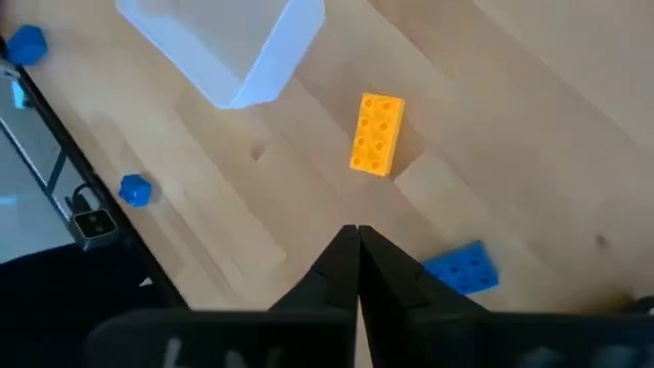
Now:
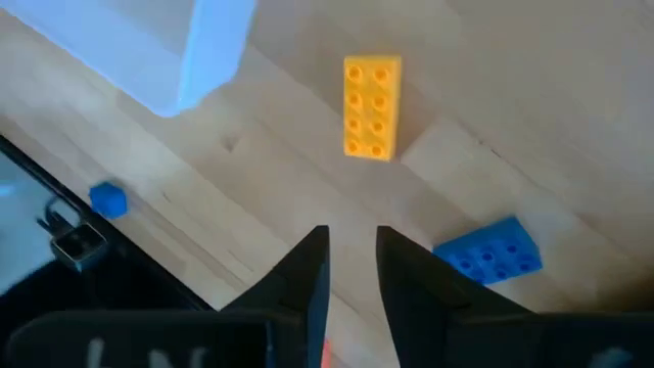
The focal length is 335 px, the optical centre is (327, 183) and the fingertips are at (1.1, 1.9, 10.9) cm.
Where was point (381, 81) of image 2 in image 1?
[387, 111]
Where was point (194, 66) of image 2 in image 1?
[255, 75]
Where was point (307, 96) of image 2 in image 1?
[327, 121]
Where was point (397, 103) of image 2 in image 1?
[396, 131]
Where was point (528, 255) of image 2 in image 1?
[487, 271]
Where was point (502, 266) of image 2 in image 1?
[465, 279]
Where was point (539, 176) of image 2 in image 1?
[501, 206]
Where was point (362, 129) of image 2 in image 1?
[367, 147]
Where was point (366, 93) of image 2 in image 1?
[374, 119]
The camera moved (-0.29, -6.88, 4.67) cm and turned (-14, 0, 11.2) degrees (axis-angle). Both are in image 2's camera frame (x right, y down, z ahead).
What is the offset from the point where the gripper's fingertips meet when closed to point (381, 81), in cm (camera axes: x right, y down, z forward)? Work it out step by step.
Same point in image 1: (387, 111)
Lens distortion: small
Without the rotation = (387, 111) rotated by (14, 0, -11.2) degrees = (368, 7)
Disparity in y = 7 - 81 = -74 px
Pixels from centre = 7 - 183 = -176 px
Depth = (focal length * move down - pixels from centre * move ahead) / disparity = (335 * (-6.88) - (-176) * 4.67) / (-74) = (-2304.8 - (-821.92)) / (-74) = -1482.88 / (-74) = 20.0 cm
Right of the camera = (x - centre x) * depth / focal length = (381 - 327) * 20.0 / 335 = 3.2 cm
Down from the camera = (y - centre y) * depth / focal length = (81 - 183) * 20.0 / 335 = -6.1 cm
Offset = (right, down, depth) - fingertips = (3.2, -6.1, 20.0) - (1.1, 1.9, 10.9) = (2.1, -8.0, 9.1) cm
If I closed now, would that point be between the fingertips? no
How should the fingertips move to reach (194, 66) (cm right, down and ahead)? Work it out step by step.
Same point in image 1: (255, 75)
Lens distortion: small
Without the rotation = (255, 75) rotated by (14, 0, -11.2) degrees = (216, -6)
Disparity in y = -6 - 66 = -72 px
Pixels from centre = -6 - 183 = -189 px
Depth = (focal length * move down - pixels from centre * move ahead) / disparity = (335 * (-6.88) - (-189) * 4.67) / (-72) = (-2304.8 - (-882.63)) / (-72) = -1422.17 / (-72) = 19.8 cm
Right of the camera = (x - centre x) * depth / focal length = (194 - 327) * 19.8 / 335 = -7.9 cm
Down from the camera = (y - centre y) * depth / focal length = (66 - 183) * 19.8 / 335 = -6.9 cm
Offset = (right, down, depth) - fingertips = (-7.9, -6.9, 19.8) - (1.1, 1.9, 10.9) = (-9.0, -8.8, 8.9) cm
If I closed now, would that point be between the fingertips? no
